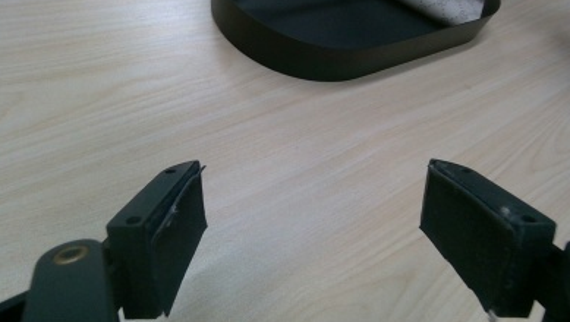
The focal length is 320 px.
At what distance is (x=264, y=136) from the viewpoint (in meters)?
0.188

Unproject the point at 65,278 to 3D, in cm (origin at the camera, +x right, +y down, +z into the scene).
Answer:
(-4.0, 2.1, 5.7)

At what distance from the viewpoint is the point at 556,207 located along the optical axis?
0.700 feet

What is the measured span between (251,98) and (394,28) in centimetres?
16.8

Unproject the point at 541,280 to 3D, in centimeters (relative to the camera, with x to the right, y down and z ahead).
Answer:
(5.3, 2.5, 6.5)

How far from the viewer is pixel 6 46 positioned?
0.179 m

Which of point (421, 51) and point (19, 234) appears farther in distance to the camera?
point (421, 51)

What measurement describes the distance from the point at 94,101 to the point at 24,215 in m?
0.069

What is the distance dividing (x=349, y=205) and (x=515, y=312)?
0.108m

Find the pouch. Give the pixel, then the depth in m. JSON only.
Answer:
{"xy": [434, 0], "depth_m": 0.298}

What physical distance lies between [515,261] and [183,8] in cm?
24.8

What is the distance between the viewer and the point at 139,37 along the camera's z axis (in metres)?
0.207

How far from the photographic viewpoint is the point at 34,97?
16.6 centimetres

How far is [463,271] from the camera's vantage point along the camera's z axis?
8.1 cm

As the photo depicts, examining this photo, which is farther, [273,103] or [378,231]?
[273,103]

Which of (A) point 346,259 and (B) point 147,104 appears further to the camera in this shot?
(B) point 147,104

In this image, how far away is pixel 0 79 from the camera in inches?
6.59

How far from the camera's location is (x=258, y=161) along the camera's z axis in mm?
178
